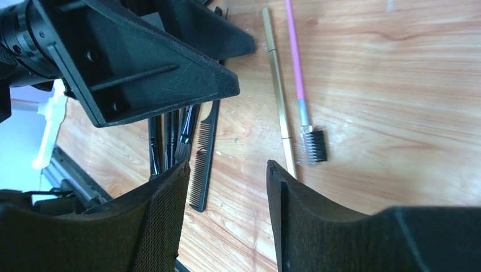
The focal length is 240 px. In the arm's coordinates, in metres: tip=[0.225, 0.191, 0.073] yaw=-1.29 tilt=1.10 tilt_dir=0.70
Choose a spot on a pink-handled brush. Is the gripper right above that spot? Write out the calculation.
Pink-handled brush: pixel (315, 150)
Going straight down, the gripper lands at: (278, 163)
Error right in the image ≈ 0.032 m
Error up in the image ≈ 0.010 m
Image right, in the arm's axes = (cos(yaw), sin(yaw)) = (cos(-1.29), sin(-1.29)) = (0.277, -0.961)
Image up, in the arm's axes = (-sin(yaw), cos(yaw)) = (0.961, 0.277)
Move = error right · image right + error up · image up = 0.032 · (0.277, -0.961) + 0.010 · (0.961, 0.277) = (0.018, -0.028) m
Target = tip + move = (0.225, 0.191) + (0.018, -0.028) = (0.243, 0.163) m
Distance to move = √(0.018² + (-0.028)²) = 0.033 m
Lined up (within 0.02 m)? 0.033 ≥ 0.02, so no
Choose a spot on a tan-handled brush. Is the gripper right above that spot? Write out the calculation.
Tan-handled brush: pixel (268, 25)
Going straight down, the gripper lands at: (278, 163)
Error right in the image ≈ -0.006 m
Error up in the image ≈ 0.117 m
Image right, in the arm's axes = (cos(yaw), sin(yaw)) = (cos(-1.29), sin(-1.29)) = (0.277, -0.961)
Image up, in the arm's axes = (-sin(yaw), cos(yaw)) = (0.961, 0.277)
Move = error right · image right + error up · image up = -0.006 · (0.277, -0.961) + 0.117 · (0.961, 0.277) = (0.111, 0.038) m
Target = tip + move = (0.225, 0.191) + (0.111, 0.038) = (0.336, 0.229) m
Distance to move = √(0.111² + 0.038²) = 0.117 m
Lined up (within 0.02 m)? 0.117 ≥ 0.02, so no
